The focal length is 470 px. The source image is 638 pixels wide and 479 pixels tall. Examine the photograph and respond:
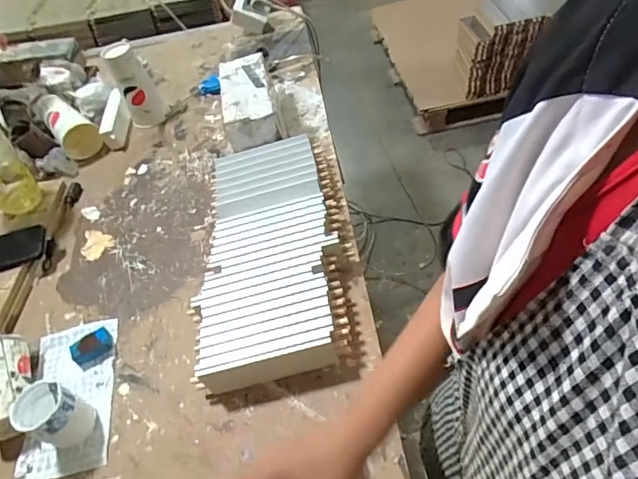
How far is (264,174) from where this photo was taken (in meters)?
0.820

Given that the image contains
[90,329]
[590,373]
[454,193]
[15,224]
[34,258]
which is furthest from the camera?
[454,193]

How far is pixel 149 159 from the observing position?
1.062 m

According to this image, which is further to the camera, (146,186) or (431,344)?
(146,186)

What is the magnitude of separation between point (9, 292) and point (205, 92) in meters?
0.663

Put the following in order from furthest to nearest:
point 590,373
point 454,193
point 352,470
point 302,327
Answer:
point 454,193
point 302,327
point 352,470
point 590,373

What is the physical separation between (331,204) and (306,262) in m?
0.148

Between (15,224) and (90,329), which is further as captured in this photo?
(15,224)

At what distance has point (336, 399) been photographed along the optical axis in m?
0.602

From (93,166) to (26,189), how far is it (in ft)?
0.507

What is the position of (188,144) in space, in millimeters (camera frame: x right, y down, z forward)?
(-294, -214, 1066)

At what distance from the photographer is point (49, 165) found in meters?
1.073

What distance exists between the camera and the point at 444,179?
2.043 metres

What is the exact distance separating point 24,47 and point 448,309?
5.062ft

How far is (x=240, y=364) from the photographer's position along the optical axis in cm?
59.7

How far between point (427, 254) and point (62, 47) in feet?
4.614

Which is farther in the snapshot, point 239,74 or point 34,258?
point 239,74

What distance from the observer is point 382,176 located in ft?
6.553

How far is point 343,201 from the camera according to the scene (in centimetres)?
83.4

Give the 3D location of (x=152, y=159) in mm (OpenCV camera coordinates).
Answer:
(-374, -180, 1059)

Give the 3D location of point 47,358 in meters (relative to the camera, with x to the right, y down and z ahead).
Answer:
(-0.432, 0.189, 0.750)

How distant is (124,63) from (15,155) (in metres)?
0.310

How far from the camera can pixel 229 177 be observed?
846 millimetres
